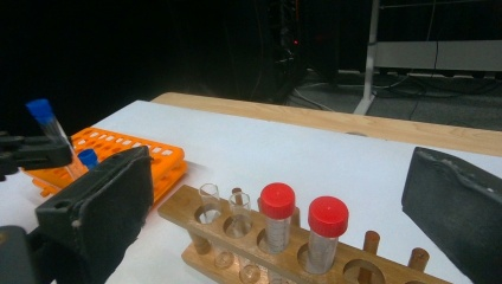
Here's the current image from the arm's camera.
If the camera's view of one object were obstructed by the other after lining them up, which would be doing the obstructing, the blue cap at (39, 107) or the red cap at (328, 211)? the red cap
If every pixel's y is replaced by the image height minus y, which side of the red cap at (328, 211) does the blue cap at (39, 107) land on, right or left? left
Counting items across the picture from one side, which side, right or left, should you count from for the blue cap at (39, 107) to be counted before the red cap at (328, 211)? left
